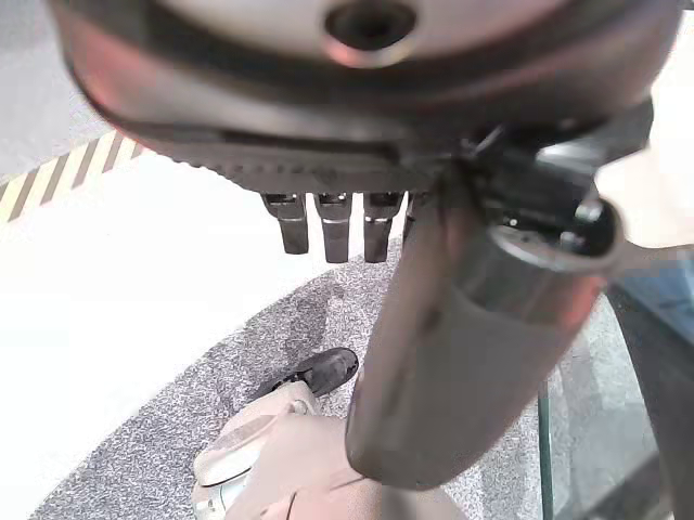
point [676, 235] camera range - 5.6 inches
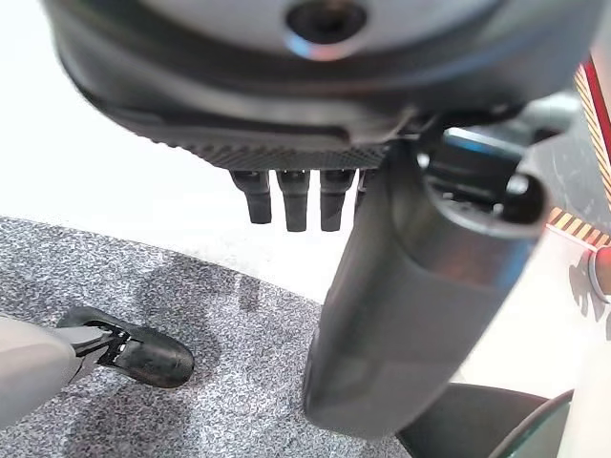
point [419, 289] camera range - 2.1 inches
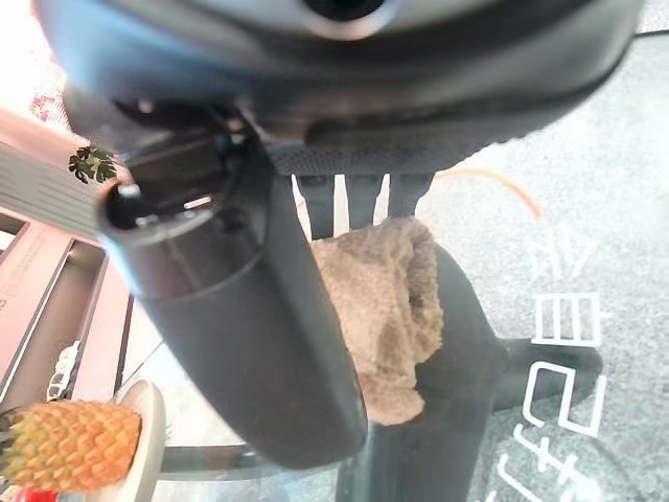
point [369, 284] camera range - 4.2 inches
